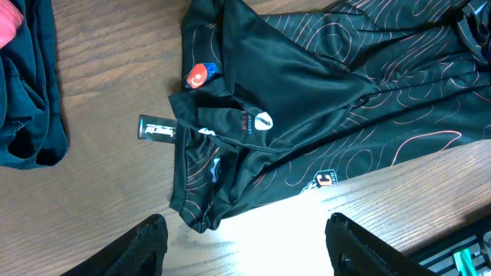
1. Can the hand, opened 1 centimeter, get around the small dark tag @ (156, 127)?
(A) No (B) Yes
A
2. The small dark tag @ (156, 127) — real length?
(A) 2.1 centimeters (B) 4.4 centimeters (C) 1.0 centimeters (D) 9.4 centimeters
B
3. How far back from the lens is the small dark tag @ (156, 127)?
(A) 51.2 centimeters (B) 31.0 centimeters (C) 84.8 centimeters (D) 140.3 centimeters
B
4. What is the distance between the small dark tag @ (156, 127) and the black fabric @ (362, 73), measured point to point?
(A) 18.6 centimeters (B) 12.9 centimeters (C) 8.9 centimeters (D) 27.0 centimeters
D
